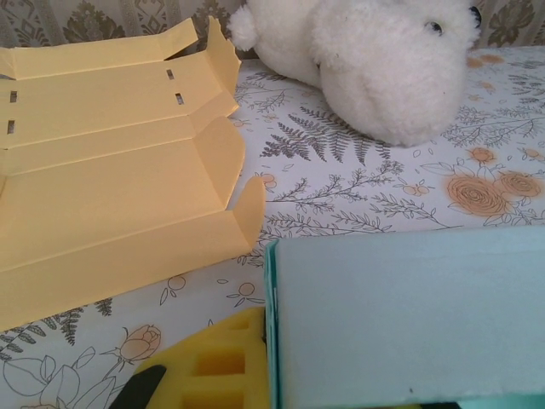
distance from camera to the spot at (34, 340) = 6.3 inches
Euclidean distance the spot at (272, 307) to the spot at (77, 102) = 12.9 inches
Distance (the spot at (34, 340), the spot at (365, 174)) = 9.0 inches
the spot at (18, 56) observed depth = 12.9 inches
